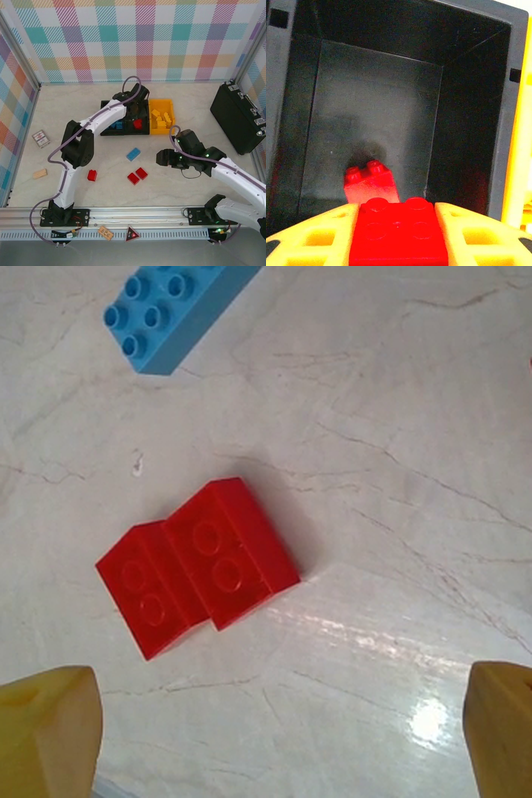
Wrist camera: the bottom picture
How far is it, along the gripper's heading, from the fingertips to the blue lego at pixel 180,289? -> Around 164 millimetres.
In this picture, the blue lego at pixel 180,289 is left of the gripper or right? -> Left.
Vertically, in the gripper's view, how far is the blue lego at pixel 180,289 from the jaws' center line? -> 36 millimetres up.
